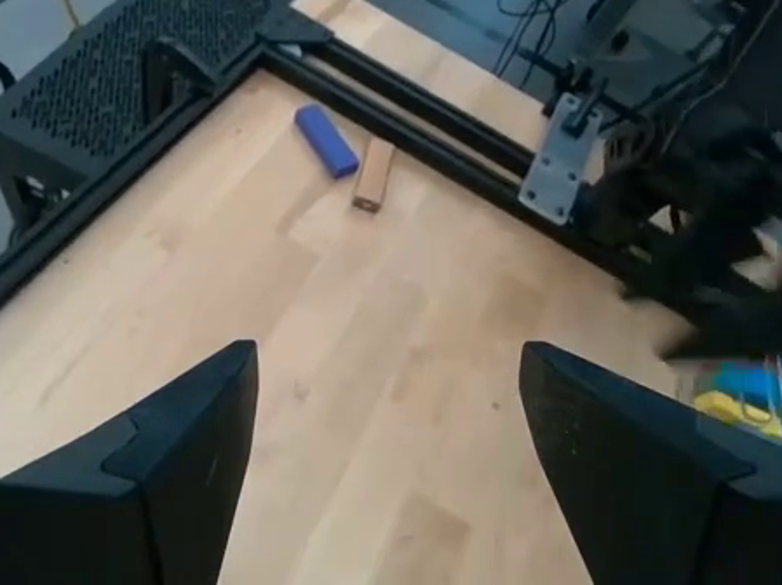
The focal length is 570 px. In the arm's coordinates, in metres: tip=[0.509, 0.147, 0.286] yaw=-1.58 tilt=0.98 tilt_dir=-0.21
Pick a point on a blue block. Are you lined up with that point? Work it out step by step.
Blue block: pixel (328, 140)
Where the gripper would land, going straight down: (220, 569)
Error right in the picture ≈ 0.054 m
Error up in the picture ≈ 0.349 m
Picture right, in the arm's axes = (cos(yaw), sin(yaw)) = (cos(-1.58), sin(-1.58)) = (-0.009, -1.000)
Picture up, in the arm's axes = (-sin(yaw), cos(yaw)) = (1.000, -0.009)
Move = error right × picture right + error up × picture up = 0.054 × (-0.009, -1.000) + 0.349 × (1.000, -0.009) = (0.349, -0.057) m
Target = tip + move = (0.509, 0.147) + (0.349, -0.057) = (0.858, 0.090) m
Distance to move = √(0.349² + (-0.057)²) = 0.354 m
Lined up (within 0.02 m)? 0.354 ≥ 0.02, so no
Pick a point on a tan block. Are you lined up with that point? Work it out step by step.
Tan block: pixel (375, 174)
Where the gripper would land, going straight down: (220, 569)
Error right in the picture ≈ 0.099 m
Error up in the picture ≈ 0.319 m
Picture right, in the arm's axes = (cos(yaw), sin(yaw)) = (cos(-1.58), sin(-1.58)) = (-0.009, -1.000)
Picture up, in the arm's axes = (-sin(yaw), cos(yaw)) = (1.000, -0.009)
Move = error right × picture right + error up × picture up = 0.099 × (-0.009, -1.000) + 0.319 × (1.000, -0.009) = (0.318, -0.102) m
Target = tip + move = (0.509, 0.147) + (0.318, -0.102) = (0.827, 0.045) m
Distance to move = √(0.318² + (-0.102)²) = 0.334 m
Lined up (within 0.02 m)? 0.334 ≥ 0.02, so no
